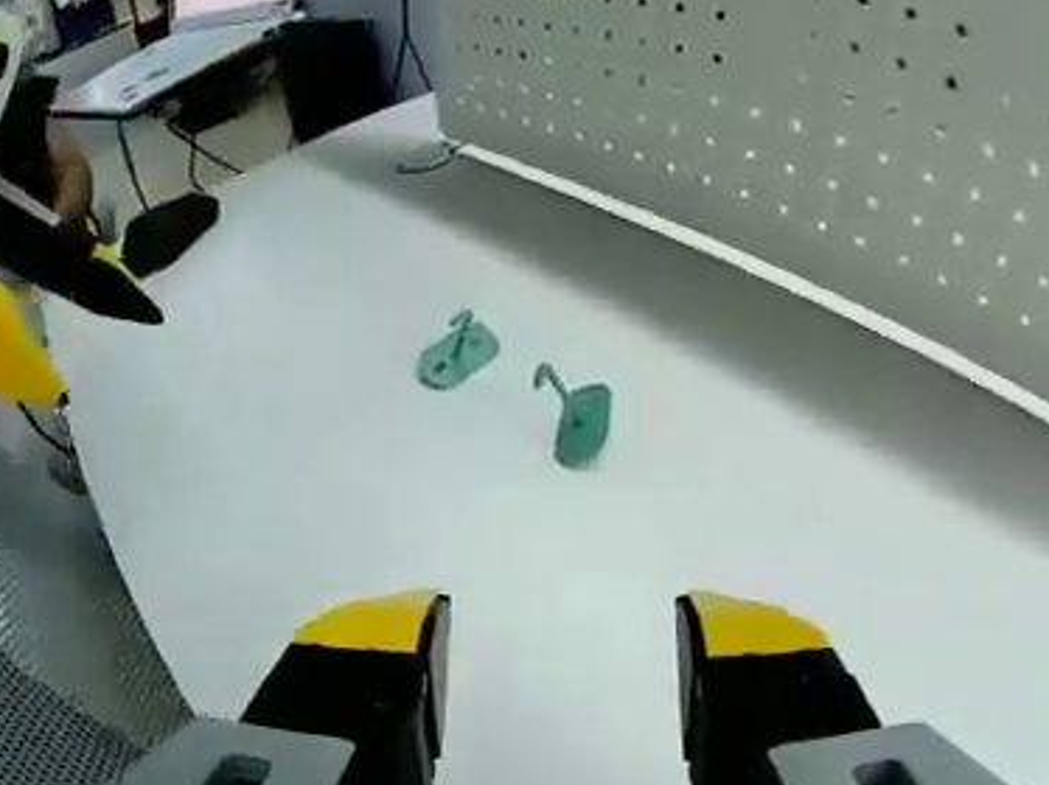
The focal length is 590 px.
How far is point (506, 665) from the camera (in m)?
0.185
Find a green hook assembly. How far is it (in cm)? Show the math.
Pixel: (467, 351)
Edges: (425, 386), (485, 326)
Size in pixels = √((485 − 425)² + (386 − 326)²) = 85 px
Physical size ≈ 4.5 cm
Depth = focal length × physical size ÷ size in pixels = 590 × 4.5 ÷ 85 = 31.2 cm
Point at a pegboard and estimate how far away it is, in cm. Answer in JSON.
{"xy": [1019, 37], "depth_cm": 17.9}
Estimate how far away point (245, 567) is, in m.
0.212
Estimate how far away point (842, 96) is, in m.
0.261
